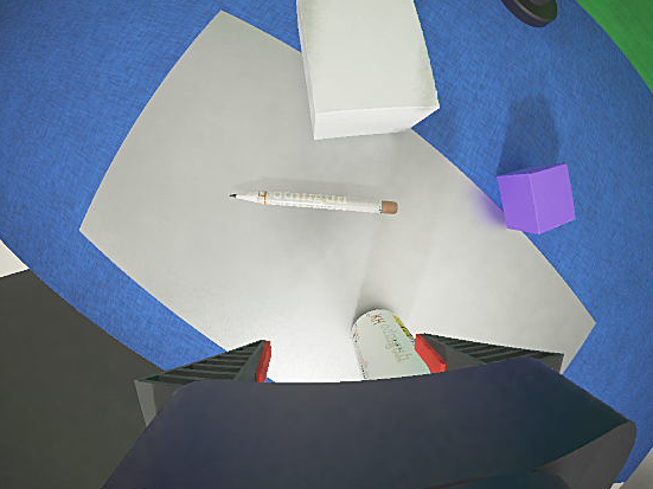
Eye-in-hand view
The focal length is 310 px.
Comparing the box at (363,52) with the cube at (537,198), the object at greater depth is the cube.
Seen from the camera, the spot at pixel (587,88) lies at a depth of 26.9 cm.
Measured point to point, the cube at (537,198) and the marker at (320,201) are 19.3 cm apart.
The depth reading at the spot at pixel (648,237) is 30.5 cm.
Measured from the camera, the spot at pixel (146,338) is 28.3 cm away.
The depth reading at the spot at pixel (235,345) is 28.8 cm.
